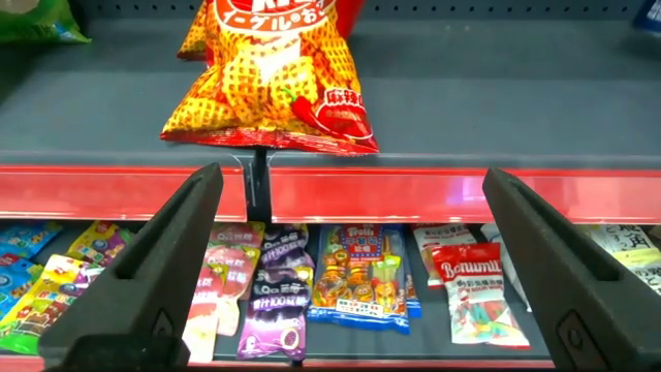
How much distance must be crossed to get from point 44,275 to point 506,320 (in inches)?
31.04

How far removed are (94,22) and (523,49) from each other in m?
0.52

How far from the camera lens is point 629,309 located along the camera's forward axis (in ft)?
0.22

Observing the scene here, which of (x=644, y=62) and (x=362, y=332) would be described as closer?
(x=644, y=62)

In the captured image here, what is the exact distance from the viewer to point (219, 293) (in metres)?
0.57

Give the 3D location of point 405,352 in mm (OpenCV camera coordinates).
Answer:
(125, 258, 550)

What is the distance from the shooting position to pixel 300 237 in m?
0.66

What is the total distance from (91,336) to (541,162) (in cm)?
26.0

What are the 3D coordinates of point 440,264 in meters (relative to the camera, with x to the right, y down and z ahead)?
(0.210, 0.132, 0.638)

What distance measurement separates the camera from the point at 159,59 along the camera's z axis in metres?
0.35

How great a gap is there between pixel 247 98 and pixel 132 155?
0.309 feet

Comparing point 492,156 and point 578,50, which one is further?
point 578,50

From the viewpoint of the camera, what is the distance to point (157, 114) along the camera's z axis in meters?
0.27

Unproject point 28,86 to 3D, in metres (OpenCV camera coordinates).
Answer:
(-0.272, -0.098, 0.307)

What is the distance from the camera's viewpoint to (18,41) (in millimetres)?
361

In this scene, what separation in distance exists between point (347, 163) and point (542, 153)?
5.49 inches

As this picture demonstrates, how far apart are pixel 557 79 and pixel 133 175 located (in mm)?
382

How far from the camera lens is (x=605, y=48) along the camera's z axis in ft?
1.25

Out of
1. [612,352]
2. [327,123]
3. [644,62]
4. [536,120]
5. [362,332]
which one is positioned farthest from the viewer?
[362,332]

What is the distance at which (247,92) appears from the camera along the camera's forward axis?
0.668ft

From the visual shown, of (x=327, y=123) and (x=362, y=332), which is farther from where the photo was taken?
(x=362, y=332)

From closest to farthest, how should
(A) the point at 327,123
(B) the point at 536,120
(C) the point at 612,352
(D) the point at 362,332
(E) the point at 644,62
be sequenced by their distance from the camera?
(C) the point at 612,352 → (A) the point at 327,123 → (B) the point at 536,120 → (E) the point at 644,62 → (D) the point at 362,332

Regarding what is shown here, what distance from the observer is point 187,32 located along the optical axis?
0.40 m
